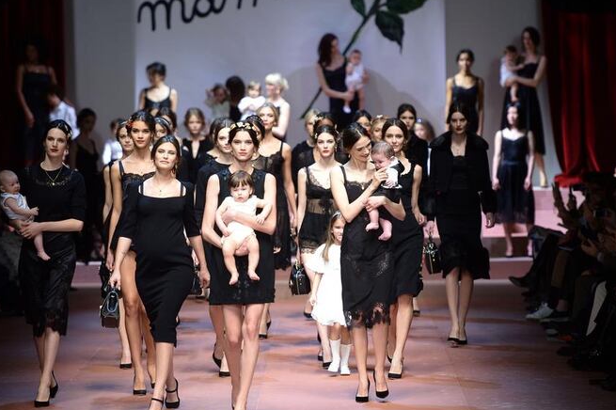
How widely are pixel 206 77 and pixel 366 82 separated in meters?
2.02

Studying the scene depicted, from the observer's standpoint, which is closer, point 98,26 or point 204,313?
point 204,313

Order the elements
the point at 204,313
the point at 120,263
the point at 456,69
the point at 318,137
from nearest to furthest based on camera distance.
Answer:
1. the point at 120,263
2. the point at 318,137
3. the point at 204,313
4. the point at 456,69

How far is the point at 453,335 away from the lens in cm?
1481

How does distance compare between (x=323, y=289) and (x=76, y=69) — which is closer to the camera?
(x=323, y=289)

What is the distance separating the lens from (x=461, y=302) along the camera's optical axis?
14740mm

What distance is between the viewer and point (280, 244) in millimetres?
14149

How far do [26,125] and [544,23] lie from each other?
6569mm

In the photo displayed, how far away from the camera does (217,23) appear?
27.7 meters

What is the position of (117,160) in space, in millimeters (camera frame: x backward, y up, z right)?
(-12776, 245, -1048)

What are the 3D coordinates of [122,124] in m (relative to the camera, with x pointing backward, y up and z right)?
(-13.64, 0.47, -1.09)

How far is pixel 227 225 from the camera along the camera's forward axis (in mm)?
10777

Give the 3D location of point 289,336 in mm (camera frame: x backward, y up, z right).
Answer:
(-15623, -881, -126)

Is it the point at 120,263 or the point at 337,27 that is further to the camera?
the point at 337,27

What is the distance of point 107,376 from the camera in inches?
521

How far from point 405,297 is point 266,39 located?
15507 mm

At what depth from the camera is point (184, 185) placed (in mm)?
11232

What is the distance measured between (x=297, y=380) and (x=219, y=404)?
1.23 metres

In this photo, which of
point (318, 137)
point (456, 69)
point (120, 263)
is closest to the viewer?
point (120, 263)

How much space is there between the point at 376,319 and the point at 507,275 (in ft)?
29.5

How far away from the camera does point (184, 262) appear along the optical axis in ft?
36.6

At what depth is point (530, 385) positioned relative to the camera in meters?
12.5

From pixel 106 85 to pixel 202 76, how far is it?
45.1 inches
